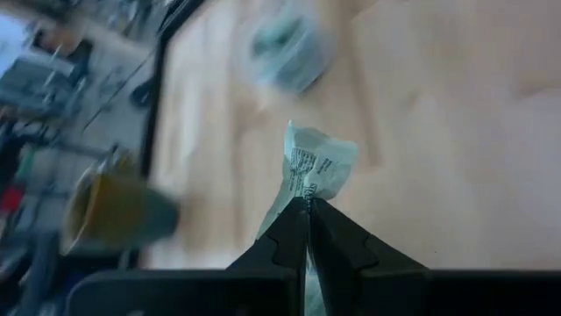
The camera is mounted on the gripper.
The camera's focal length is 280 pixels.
the crumpled green-and-white sweetener packet at (315, 167) depth estimate (centimetres) ... 11.3
pixel (283, 132) depth estimate (centimetres) ... 29.7
pixel (138, 190) depth estimate (centimetres) ... 34.6
pixel (124, 254) depth estimate (centimetres) ... 43.2
pixel (324, 246) depth estimate (centimetres) ... 8.2
